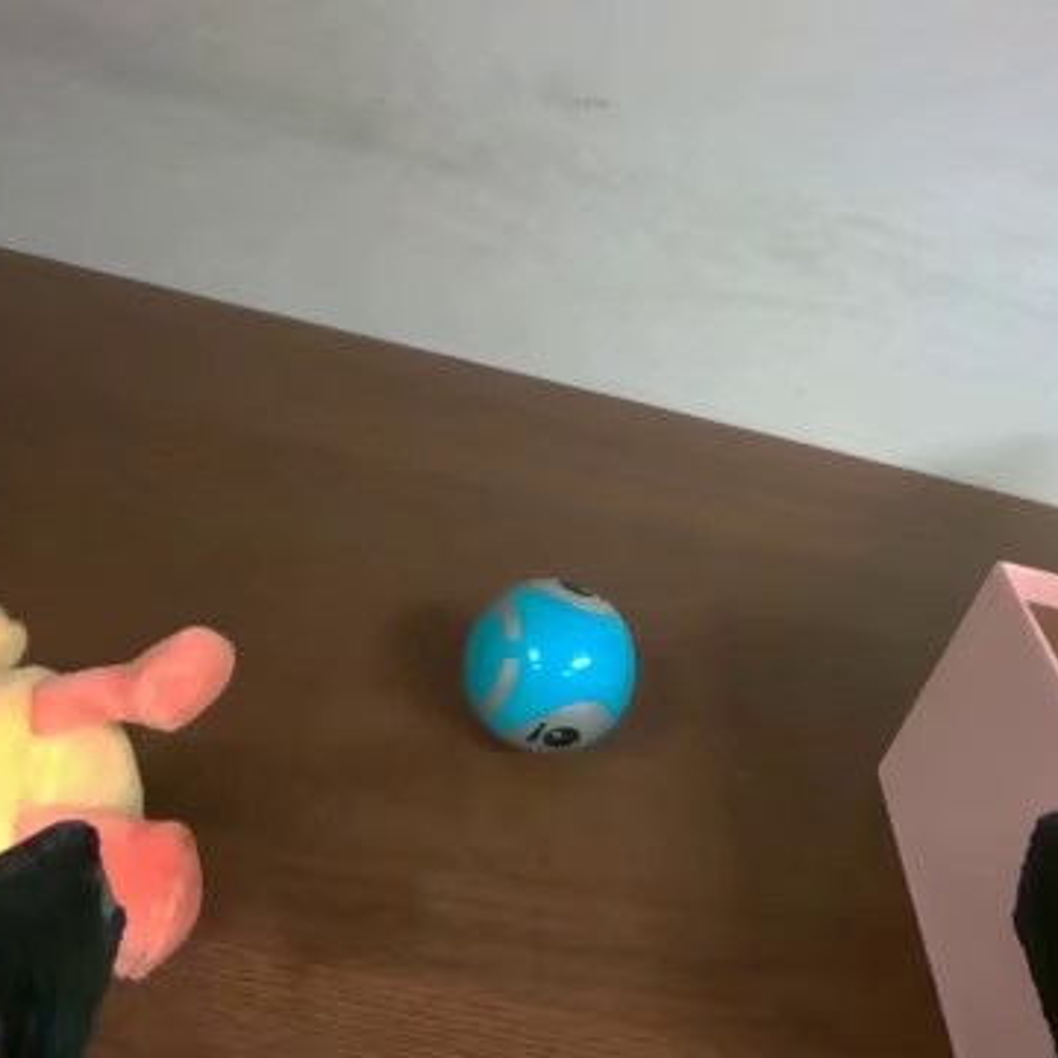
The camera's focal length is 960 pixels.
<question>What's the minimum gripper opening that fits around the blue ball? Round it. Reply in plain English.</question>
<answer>The physical width of the blue ball comes out to 6 cm.</answer>
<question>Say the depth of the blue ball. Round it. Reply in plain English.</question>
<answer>The blue ball sits 31 cm from the camera.</answer>
